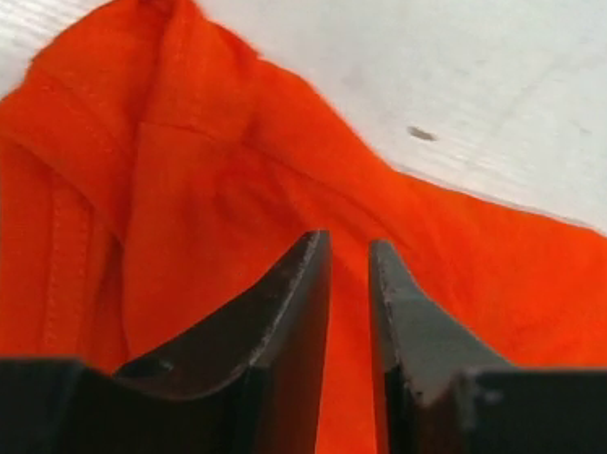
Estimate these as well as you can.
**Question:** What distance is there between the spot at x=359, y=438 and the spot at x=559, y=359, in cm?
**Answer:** 10.4 cm

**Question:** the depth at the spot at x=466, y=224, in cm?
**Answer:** 25.5 cm

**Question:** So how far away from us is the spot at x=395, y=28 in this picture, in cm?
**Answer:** 24.1 cm

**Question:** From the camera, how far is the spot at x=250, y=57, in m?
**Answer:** 0.214 m

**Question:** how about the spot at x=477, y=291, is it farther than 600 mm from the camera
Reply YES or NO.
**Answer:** NO

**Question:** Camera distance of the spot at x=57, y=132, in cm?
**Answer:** 19.5 cm

